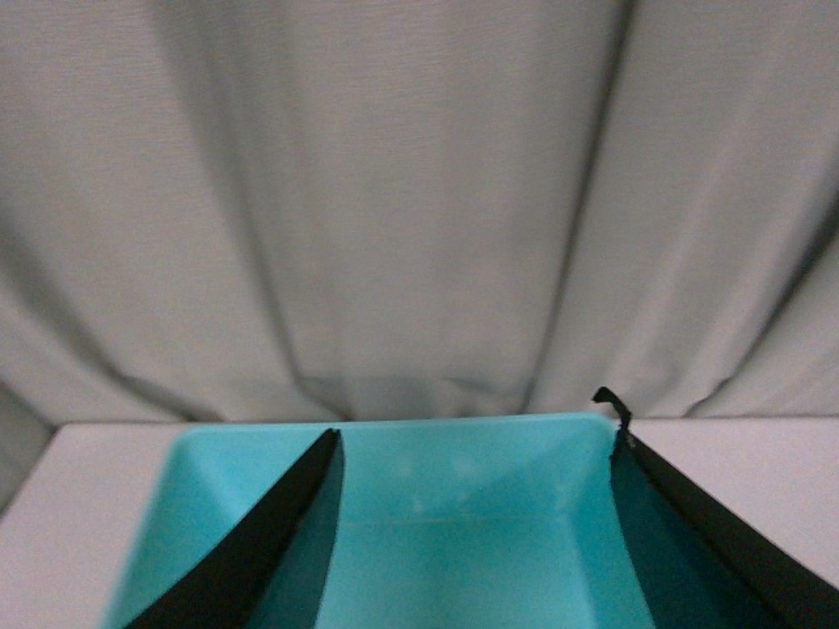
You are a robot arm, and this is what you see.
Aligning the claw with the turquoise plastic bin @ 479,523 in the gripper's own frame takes 3.2 centimetres right and 22.1 centimetres down.
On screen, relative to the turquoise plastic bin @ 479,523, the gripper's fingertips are higher.
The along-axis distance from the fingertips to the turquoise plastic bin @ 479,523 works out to 15.7 centimetres.
